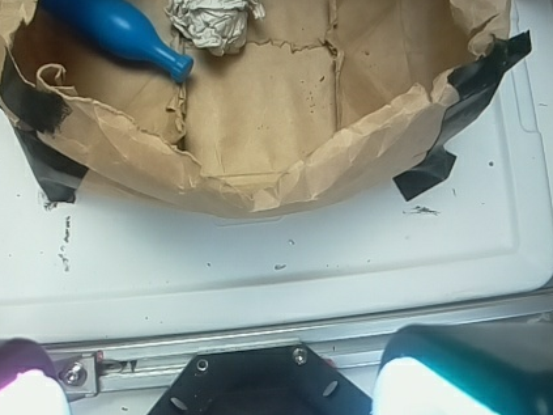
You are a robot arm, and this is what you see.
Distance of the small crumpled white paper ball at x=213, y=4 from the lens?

about 10.5 inches

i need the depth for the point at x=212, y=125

about 11.0 inches

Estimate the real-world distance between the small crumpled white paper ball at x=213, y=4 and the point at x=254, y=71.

about 1.9 inches

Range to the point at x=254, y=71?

about 11.3 inches

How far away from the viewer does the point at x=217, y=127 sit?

about 11.0 inches

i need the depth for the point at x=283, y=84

about 11.4 inches

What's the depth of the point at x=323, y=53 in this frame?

about 11.6 inches

